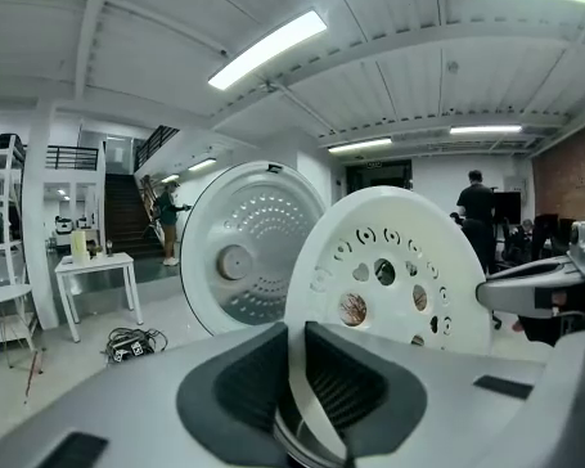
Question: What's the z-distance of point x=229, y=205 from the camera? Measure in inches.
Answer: 9.0 in.

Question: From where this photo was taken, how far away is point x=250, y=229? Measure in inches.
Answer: 9.9 in.

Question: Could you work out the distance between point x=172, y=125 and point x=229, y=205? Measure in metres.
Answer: 3.220 m.

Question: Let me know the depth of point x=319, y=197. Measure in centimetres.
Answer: 33.4 cm.

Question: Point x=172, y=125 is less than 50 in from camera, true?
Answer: No.

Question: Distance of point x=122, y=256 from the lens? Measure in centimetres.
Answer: 178.8 cm.

